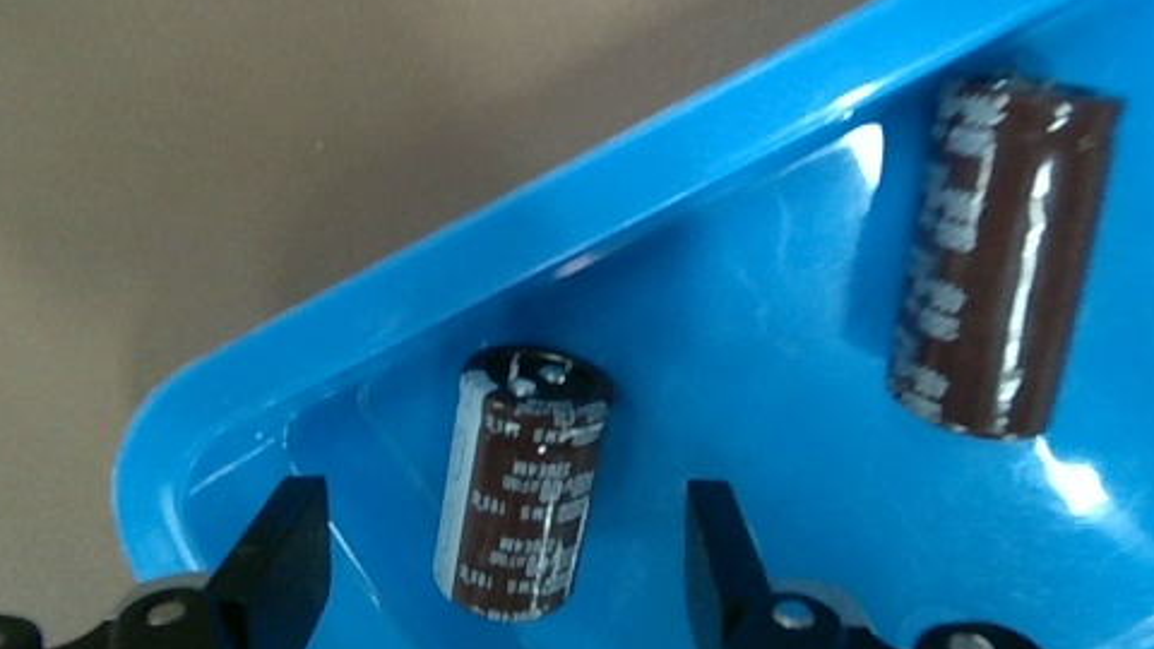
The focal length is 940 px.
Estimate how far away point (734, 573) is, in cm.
12.6
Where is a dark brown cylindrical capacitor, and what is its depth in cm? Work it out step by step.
Location: (1018, 145)
Edges: (961, 429), (1034, 83)
Size in pixels = sqrt((1034 - 961)^2 + (429 - 83)^2) = 354 px
True size ≈ 6.1 cm
Depth = focal length * true size / size in pixels = 940 * 6.1 / 354 = 16.2 cm
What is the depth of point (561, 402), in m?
0.17
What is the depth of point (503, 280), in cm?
16.0
